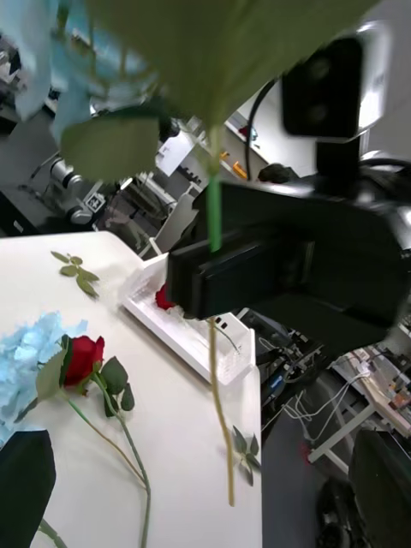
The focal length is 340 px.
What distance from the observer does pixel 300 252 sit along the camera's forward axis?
14.8cm

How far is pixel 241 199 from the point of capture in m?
0.168

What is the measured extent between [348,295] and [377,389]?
10.206 feet

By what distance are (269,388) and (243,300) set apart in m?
1.268

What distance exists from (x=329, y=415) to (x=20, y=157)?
4145mm

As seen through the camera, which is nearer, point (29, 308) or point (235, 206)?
point (235, 206)

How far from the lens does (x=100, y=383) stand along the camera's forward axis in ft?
1.682

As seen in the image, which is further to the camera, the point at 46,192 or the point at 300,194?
the point at 46,192

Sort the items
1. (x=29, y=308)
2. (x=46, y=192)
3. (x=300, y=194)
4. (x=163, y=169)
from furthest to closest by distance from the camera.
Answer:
(x=163, y=169), (x=46, y=192), (x=29, y=308), (x=300, y=194)

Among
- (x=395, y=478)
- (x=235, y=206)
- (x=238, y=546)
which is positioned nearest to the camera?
(x=395, y=478)

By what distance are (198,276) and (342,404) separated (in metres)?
4.624

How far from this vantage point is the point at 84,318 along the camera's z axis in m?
0.675

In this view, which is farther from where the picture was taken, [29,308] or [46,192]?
[46,192]

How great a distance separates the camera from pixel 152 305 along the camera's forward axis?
36.36 inches

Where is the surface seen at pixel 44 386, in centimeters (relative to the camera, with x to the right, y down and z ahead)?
(-16.8, 11.9, 35.4)

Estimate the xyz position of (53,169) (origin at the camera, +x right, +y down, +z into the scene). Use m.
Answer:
(-0.908, -0.638, 2.021)

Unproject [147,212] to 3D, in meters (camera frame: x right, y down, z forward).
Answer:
(-0.604, -0.666, 3.638)

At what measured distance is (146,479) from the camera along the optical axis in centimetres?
47.1

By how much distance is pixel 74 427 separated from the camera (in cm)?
45.8

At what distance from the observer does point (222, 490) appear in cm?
56.7

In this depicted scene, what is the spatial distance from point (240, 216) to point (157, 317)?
75.0cm

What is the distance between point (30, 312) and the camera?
57.5 cm
